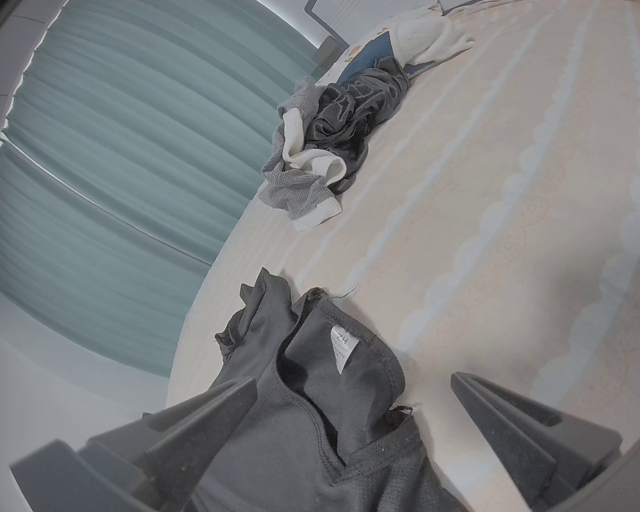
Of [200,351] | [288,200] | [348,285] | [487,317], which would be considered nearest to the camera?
[487,317]

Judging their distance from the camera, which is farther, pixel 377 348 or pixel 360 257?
pixel 360 257

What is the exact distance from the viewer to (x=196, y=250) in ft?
4.979

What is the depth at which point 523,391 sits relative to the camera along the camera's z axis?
55mm

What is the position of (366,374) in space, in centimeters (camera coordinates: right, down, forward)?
(2.4, 6.4, 10.5)

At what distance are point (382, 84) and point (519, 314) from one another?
35.8cm

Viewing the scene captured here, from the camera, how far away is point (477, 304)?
93 mm

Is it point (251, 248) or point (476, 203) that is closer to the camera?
point (476, 203)

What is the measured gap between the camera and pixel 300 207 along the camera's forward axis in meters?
0.303

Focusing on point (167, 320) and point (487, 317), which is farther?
point (167, 320)

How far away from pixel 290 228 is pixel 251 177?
4.043 feet

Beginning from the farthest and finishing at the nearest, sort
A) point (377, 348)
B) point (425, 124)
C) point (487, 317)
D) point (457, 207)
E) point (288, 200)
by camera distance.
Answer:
1. point (288, 200)
2. point (425, 124)
3. point (457, 207)
4. point (377, 348)
5. point (487, 317)

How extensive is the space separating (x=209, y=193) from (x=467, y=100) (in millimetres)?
1540

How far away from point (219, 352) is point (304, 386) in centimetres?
33.5

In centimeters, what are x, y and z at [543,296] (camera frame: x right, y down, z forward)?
(10.4, 1.7, 6.7)

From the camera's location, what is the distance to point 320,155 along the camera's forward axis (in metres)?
0.276

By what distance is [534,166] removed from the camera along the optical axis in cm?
9.3

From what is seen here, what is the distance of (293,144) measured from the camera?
0.273 metres

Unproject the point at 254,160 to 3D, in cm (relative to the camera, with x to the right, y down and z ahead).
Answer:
(-44.8, -64.4, 138.2)

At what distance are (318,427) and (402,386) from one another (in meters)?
0.063

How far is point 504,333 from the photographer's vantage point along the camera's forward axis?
0.075 m

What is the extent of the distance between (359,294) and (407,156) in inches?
6.17

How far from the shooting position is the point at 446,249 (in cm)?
12.5
